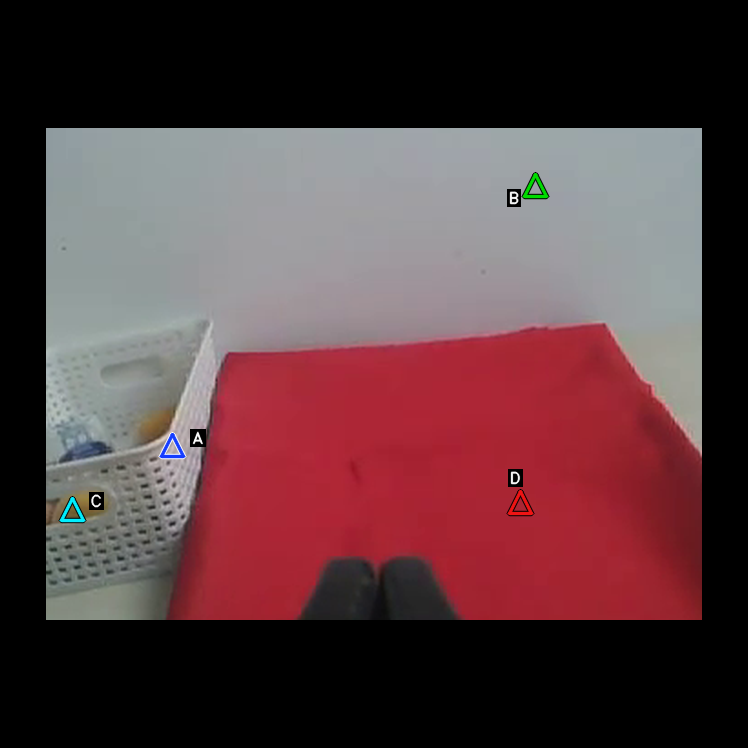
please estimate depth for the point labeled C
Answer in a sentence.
It's roughly 0.516 meters from the lens.
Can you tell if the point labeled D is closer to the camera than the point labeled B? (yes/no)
yes
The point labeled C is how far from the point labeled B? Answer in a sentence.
It's about 0.387 meters.
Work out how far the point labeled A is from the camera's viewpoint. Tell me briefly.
Estimated at 0.514 meters.
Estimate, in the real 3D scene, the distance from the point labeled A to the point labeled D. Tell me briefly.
Close to 0.202 meters.
